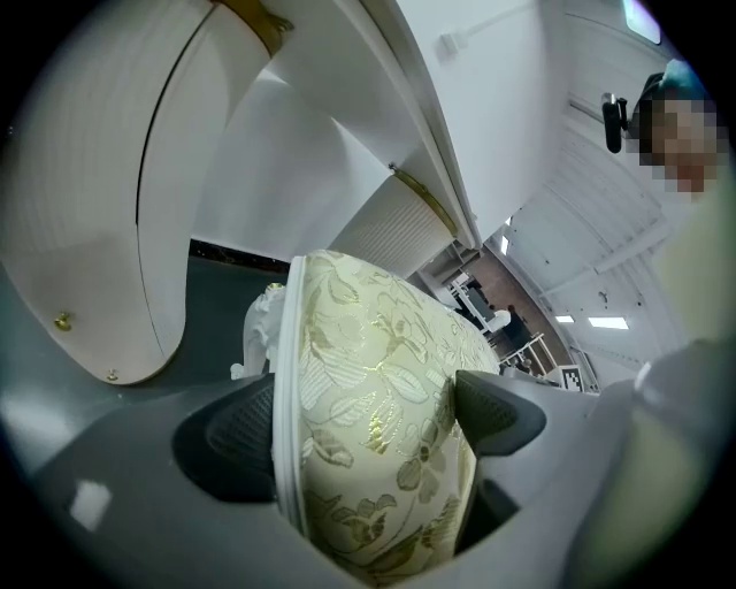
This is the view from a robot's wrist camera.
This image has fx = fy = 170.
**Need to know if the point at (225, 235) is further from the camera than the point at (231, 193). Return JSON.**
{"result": true}

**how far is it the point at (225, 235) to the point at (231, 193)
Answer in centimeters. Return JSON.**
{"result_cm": 14.6}

